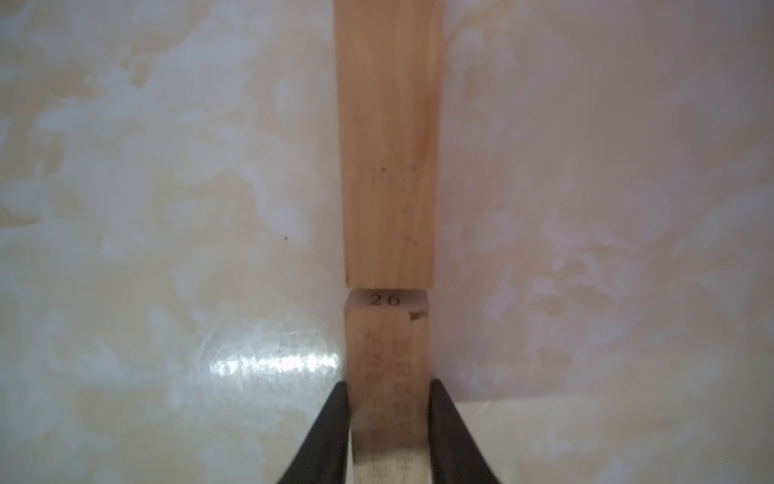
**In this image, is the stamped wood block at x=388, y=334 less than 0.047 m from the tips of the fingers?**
Yes.

